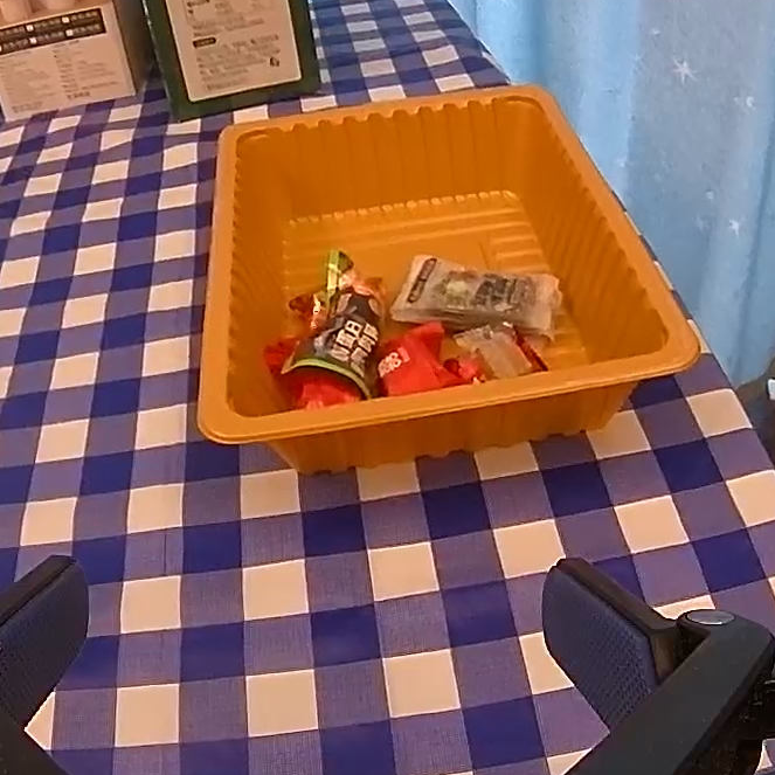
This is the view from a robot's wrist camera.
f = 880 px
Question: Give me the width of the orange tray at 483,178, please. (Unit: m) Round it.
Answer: 0.22 m

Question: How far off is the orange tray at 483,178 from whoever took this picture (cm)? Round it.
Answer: 56 cm

